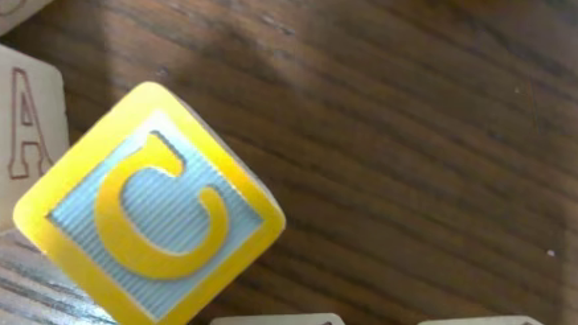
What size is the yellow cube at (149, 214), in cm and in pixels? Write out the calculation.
Real size ≈ 3.0 cm
Edge pixels: (78, 141), (221, 289)
Size in the image = √((221 - 78)² + (289 - 141)²) = 206 px
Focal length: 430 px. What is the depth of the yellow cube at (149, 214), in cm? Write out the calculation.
Depth = focal length · real size / size in the image = 430 · 3.0 / 206 = 6.3 cm
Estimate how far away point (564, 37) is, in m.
0.095
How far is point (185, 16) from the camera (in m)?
0.088
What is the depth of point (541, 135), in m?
0.097
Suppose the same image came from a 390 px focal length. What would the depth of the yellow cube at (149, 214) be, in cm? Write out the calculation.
Depth = focal length · real size / size in the image = 390 · 3.0 / 206 = 5.7 cm
